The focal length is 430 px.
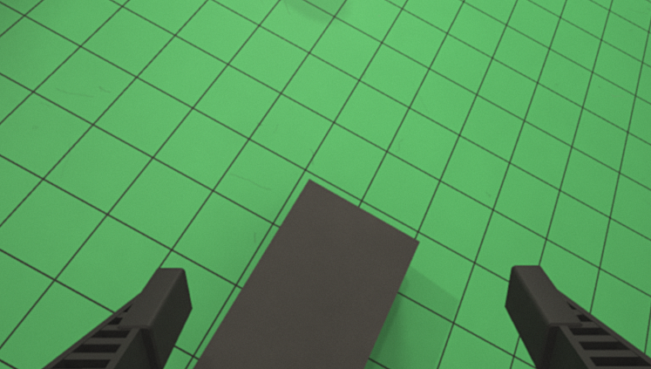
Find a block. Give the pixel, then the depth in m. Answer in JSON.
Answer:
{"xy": [309, 302], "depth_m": 0.168}

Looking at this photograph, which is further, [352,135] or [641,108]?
[641,108]

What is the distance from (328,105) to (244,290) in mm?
116

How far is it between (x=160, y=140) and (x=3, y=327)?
0.326ft

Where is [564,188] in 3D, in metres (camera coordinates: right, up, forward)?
(0.139, -0.003, 0.245)

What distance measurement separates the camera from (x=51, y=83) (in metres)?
0.215

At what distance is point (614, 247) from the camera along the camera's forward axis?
0.236 m

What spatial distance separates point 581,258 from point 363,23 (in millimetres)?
185

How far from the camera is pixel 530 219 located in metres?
0.234

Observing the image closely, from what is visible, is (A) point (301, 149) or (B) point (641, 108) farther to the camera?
(B) point (641, 108)

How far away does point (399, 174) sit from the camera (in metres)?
0.230

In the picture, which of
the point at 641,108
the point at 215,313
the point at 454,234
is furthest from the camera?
the point at 641,108

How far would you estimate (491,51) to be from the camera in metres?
0.274

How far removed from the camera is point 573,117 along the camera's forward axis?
0.873ft

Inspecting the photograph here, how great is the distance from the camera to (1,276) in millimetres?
181

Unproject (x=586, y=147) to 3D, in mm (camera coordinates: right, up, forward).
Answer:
(161, 23, 259)

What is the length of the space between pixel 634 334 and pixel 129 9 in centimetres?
32.1

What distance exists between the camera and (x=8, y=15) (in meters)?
0.225
